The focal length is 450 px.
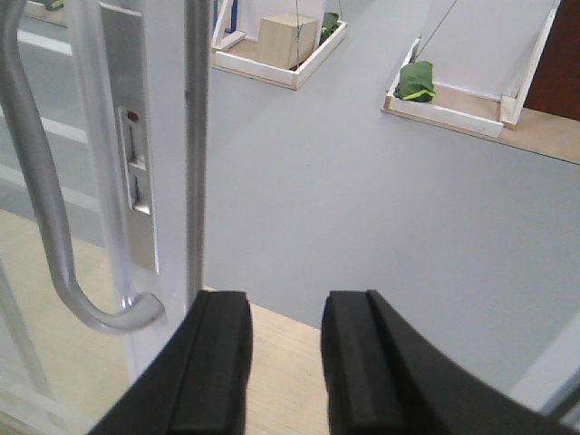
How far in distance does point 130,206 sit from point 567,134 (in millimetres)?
2786

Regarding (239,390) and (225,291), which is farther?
(225,291)

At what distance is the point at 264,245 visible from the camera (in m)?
1.602

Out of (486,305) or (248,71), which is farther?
(248,71)

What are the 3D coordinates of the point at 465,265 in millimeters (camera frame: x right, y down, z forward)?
(640, 223, 1639)

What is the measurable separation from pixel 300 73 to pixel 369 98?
0.418 metres

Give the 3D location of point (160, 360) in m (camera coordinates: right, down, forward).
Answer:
(-0.025, 0.031, 0.089)

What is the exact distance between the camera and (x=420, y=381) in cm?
7.7

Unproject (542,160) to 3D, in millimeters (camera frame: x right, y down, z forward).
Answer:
(1259, -213, 2252)

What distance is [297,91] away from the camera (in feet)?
8.463

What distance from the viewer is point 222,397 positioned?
0.079m

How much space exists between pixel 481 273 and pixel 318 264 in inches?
23.17

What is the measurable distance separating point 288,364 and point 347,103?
165.7 cm

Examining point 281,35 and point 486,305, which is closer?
point 486,305

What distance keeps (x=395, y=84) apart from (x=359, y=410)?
2646 mm

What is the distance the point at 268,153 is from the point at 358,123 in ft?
1.863

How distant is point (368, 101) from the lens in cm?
255.3

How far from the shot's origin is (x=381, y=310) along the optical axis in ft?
0.341

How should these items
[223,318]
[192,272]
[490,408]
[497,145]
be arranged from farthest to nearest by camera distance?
1. [497,145]
2. [192,272]
3. [223,318]
4. [490,408]

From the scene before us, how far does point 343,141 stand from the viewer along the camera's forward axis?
219.7 cm

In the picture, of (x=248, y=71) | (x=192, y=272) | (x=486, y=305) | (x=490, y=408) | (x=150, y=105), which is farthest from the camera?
(x=248, y=71)

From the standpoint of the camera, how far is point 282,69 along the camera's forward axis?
2.551 metres

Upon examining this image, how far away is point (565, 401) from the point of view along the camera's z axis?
1.060ft
